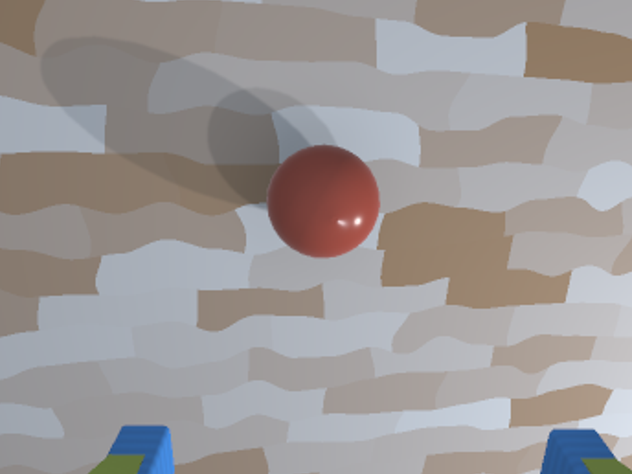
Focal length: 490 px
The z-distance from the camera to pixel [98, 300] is 27.3 centimetres.
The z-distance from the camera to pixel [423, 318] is 31.5 centimetres.
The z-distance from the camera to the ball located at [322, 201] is 21.7 centimetres.
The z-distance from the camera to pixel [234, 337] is 29.6 centimetres.
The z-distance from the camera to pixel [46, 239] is 25.7 centimetres.
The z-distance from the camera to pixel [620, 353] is 35.6 centimetres.
